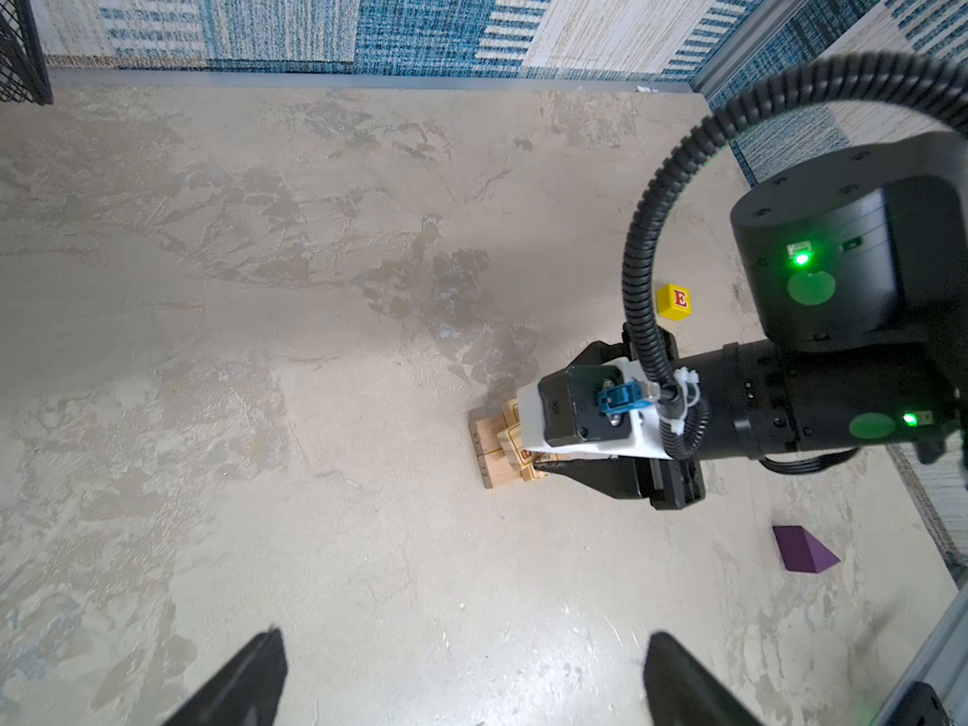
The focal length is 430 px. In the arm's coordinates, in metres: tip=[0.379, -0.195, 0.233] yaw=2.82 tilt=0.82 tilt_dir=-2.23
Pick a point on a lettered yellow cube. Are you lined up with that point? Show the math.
Lettered yellow cube: at (674, 296)
Spot straight below the gripper: (349, 544)
Error right in the picture ≈ 0.322 m
Error up in the picture ≈ 0.225 m
Picture right, in the arm's axes = (cos(yaw), sin(yaw)) = (cos(2.82), sin(2.82)) = (-0.949, 0.316)
Picture up, in the arm's axes = (-sin(yaw), cos(yaw)) = (-0.316, -0.949)
Move = error right · picture right + error up · picture up = 0.322 · (-0.949, 0.316) + 0.225 · (-0.316, -0.949) = (-0.377, -0.112) m
Target = tip + move = (0.379, -0.195) + (-0.377, -0.112) = (0.002, -0.307) m
Distance to move = √((-0.377)² + (-0.112)²) = 0.393 m
Lined up (within 0.02 m)? 0.393 ≥ 0.02, so no
